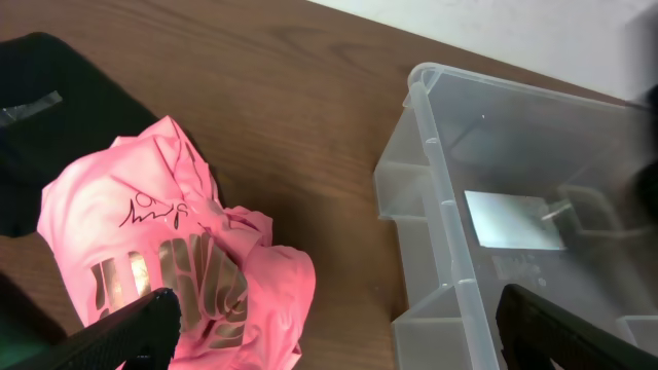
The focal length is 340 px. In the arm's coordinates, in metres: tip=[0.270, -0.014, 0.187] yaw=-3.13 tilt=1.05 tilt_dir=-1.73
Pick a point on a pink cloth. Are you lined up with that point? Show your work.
Pink cloth: pixel (142, 234)
Where the gripper would land, going straight down: (259, 356)
Gap right in the image: about -0.091 m
Gap up in the image: about 0.071 m
Image right, in the arm's axes = (cos(yaw), sin(yaw)) = (cos(-3.13), sin(-3.13)) = (-1.000, -0.012)
Image up, in the arm's axes = (-sin(yaw), cos(yaw)) = (0.012, -1.000)
Move = gap right * image right + gap up * image up = -0.091 * (-1.000, -0.012) + 0.071 * (0.012, -1.000) = (0.092, -0.070) m
Goal = tip + move = (0.270, -0.014) + (0.092, -0.070) = (0.362, -0.084) m
Length of the move = sqrt(0.092^2 + (-0.070)^2) = 0.116 m
Lined up (within 0.02 m)? 0.116 >= 0.02, so no
